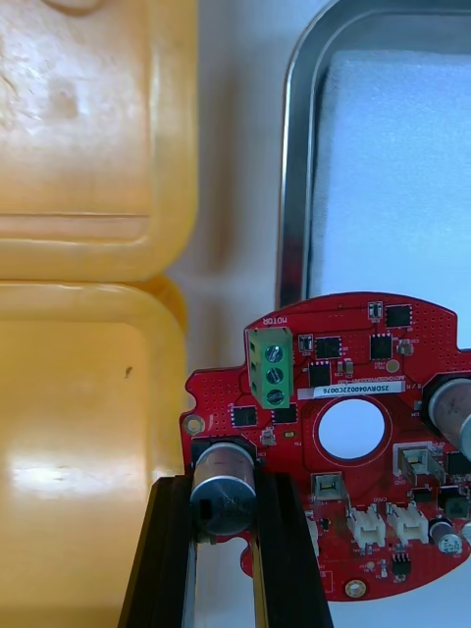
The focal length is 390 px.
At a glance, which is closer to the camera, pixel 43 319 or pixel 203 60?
pixel 43 319

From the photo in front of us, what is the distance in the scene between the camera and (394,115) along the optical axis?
179mm

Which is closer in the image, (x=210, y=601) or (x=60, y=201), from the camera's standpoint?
(x=60, y=201)

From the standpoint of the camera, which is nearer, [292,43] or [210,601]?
[292,43]

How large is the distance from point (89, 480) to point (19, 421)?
0.182 feet

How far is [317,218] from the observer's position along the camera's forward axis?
0.190 meters

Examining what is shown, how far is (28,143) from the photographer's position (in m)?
0.186

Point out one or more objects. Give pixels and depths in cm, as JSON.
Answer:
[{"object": "green terminal block", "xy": [272, 369], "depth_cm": 10.2}, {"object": "round red circuit board", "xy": [304, 432], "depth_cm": 11.3}]

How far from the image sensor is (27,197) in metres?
0.192

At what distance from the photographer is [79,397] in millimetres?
220

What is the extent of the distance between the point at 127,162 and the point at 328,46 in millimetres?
102

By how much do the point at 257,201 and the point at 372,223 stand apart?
58 mm

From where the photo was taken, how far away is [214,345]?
0.213 metres

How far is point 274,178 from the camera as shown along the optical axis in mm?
191

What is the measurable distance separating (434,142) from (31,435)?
26.8 centimetres

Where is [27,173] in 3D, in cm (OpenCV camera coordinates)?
(-9.8, -6.5, 18.9)

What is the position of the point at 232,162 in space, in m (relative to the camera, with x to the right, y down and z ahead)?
(0.003, -0.070, 0.189)

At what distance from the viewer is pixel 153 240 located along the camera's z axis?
134mm
